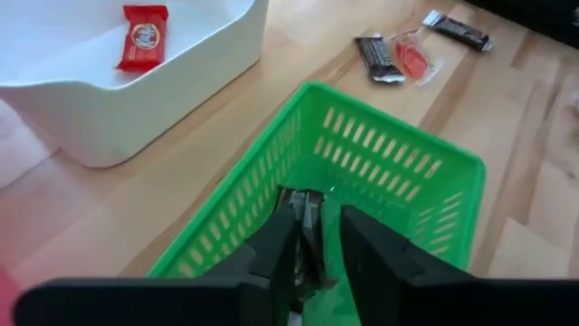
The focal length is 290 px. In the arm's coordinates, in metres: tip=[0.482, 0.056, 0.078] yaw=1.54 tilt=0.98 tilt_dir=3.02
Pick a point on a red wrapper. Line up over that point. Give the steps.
Red wrapper: at (143, 54)
Where the gripper would land: (298, 259)
Offset right in the image ≈ -0.124 m
Offset up in the image ≈ 0.161 m
Image right, in the arm's axes = (cos(yaw), sin(yaw)) = (cos(1.54), sin(1.54)) = (0.031, 1.000)
Image up, in the arm's axes = (-sin(yaw), cos(yaw)) = (-1.000, 0.031)
Move = offset right × image right + offset up × image up = -0.124 × (0.031, 1.000) + 0.161 × (-1.000, 0.031) = (-0.165, -0.119) m
New position = tip + move = (0.482, 0.056) + (-0.165, -0.119) = (0.317, -0.063) m
Length of the move = √((-0.165)² + (-0.119)²) = 0.203 m
Lined up before the move (within 0.02 m)? 0.203 ≥ 0.02, so no
